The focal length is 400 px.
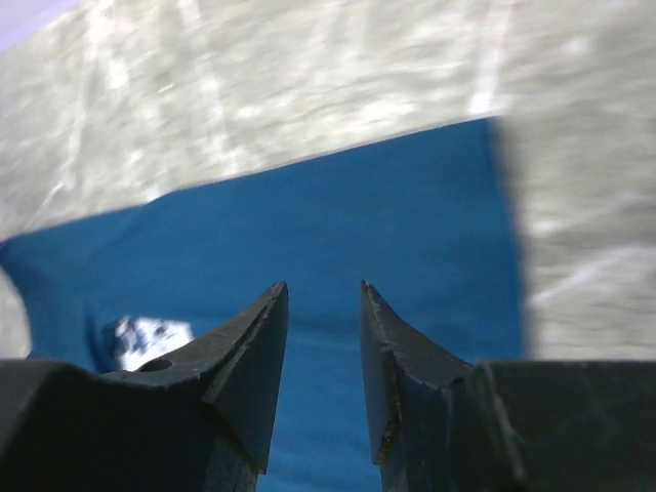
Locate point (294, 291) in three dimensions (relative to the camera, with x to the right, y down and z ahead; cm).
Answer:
(-2.8, 3.2, 27.1)

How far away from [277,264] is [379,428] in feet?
0.654

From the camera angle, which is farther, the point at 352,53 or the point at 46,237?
the point at 46,237

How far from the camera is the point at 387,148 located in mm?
223

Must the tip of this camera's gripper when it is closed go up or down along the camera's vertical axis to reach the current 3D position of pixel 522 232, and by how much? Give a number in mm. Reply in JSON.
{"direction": "up", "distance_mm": 24}

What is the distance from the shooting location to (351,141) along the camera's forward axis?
236mm

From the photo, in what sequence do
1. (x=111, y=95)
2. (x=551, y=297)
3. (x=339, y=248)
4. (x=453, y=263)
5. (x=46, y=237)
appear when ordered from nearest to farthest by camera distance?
(x=551, y=297), (x=453, y=263), (x=339, y=248), (x=111, y=95), (x=46, y=237)

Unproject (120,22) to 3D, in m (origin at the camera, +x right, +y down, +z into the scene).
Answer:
(-0.178, -0.183, 0.329)

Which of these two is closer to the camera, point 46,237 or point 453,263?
point 453,263

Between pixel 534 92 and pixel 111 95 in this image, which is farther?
pixel 111 95

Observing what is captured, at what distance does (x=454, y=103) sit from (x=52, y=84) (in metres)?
0.412

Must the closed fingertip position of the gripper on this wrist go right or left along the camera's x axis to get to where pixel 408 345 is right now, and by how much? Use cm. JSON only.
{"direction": "right", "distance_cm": 2.1}

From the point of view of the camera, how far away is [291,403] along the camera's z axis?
0.298 metres

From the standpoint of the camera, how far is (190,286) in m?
0.326

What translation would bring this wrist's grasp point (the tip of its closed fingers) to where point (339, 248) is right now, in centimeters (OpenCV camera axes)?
(0.8, -1.6, 9.9)

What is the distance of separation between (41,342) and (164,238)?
1.140 feet

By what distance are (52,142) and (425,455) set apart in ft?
1.657

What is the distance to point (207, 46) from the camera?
11.11 inches

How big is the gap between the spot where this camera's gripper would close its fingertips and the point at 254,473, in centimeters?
6.5

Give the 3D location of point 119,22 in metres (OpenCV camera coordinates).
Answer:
(-0.179, -0.184, 0.329)

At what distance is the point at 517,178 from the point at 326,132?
0.112m

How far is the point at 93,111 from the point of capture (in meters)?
0.372

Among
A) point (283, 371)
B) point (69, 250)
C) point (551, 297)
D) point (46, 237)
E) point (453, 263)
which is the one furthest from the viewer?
point (46, 237)

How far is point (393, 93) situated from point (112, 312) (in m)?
0.357

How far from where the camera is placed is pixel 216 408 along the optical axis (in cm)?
6.7

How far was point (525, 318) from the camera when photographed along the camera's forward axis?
0.657 feet

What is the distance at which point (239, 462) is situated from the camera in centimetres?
8.3
